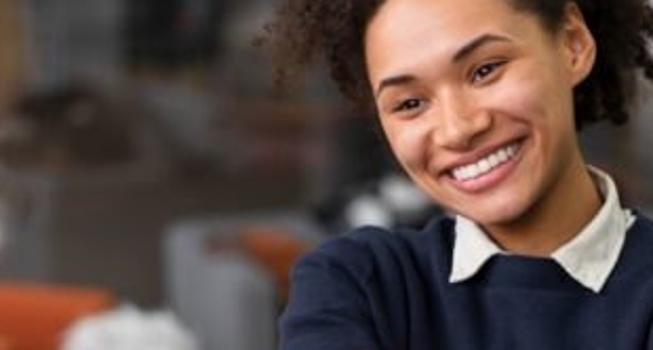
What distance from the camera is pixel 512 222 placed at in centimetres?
186

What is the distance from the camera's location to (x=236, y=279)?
6.35 m

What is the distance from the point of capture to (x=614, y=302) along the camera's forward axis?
1.76 meters

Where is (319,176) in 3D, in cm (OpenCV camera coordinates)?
(-3, 0, 810)

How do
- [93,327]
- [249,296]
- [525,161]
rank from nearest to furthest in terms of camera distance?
[525,161]
[93,327]
[249,296]

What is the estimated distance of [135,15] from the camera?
7.80 metres

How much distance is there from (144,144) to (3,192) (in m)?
0.70

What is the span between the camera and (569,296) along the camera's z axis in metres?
1.79

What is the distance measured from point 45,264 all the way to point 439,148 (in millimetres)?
6122

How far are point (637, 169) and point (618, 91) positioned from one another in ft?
20.4

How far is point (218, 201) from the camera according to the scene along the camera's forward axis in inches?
316

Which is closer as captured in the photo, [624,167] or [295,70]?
[295,70]

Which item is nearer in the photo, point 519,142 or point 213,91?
point 519,142

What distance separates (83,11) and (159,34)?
34cm

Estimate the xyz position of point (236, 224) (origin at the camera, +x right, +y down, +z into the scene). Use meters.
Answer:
(-0.35, 0.20, 7.35)

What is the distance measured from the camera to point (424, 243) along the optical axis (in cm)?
191

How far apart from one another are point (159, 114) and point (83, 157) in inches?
14.7

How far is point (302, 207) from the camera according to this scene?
8.09 meters

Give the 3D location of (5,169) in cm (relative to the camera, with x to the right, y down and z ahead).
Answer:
(-128, -2, 744)

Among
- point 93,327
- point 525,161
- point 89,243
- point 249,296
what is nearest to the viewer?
point 525,161

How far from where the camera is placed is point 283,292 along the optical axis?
6.26 meters

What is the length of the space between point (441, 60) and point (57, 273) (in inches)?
242

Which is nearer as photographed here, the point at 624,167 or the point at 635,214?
the point at 635,214
